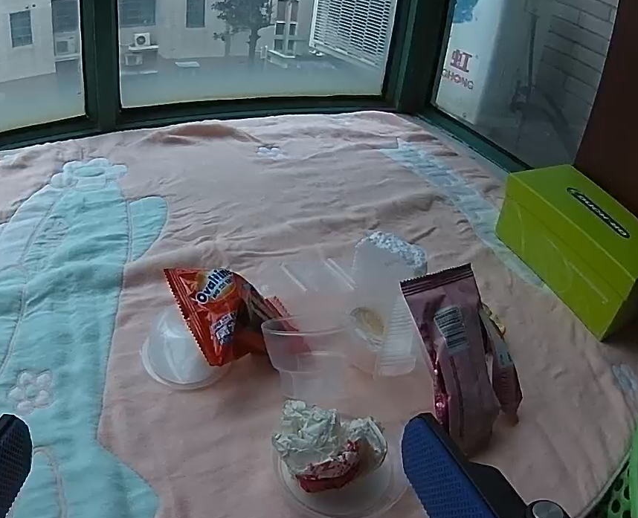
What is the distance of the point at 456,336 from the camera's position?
0.300 m

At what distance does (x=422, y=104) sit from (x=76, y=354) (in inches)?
35.33

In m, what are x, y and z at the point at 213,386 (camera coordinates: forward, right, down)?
(0.313, -0.074, 0.092)

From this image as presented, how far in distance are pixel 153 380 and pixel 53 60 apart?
1.834 ft

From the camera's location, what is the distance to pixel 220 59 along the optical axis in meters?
0.736

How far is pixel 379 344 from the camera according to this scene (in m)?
0.331

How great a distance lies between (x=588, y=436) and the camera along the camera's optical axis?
0.329m

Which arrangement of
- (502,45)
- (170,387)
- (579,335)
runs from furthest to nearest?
(502,45) → (579,335) → (170,387)

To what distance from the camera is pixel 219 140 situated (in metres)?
0.663

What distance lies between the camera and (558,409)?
0.350 meters

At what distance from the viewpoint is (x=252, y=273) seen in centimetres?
42.8

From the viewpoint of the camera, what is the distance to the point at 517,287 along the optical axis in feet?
1.596

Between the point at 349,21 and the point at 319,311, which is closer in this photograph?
the point at 319,311

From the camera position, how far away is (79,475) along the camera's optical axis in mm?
232

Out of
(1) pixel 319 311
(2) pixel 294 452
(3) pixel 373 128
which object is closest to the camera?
(2) pixel 294 452

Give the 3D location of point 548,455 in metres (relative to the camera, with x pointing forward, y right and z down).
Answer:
(0.309, 0.192, 0.147)

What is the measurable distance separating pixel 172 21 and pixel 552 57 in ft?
3.445

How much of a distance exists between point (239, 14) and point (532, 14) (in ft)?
2.620

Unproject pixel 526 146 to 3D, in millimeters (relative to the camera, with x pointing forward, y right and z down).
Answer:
(1192, 608, -321)

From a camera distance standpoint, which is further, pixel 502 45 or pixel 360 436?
pixel 502 45

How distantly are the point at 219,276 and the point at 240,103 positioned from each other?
56.5 cm

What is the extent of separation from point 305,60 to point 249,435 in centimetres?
74.1

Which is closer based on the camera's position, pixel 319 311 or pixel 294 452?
pixel 294 452
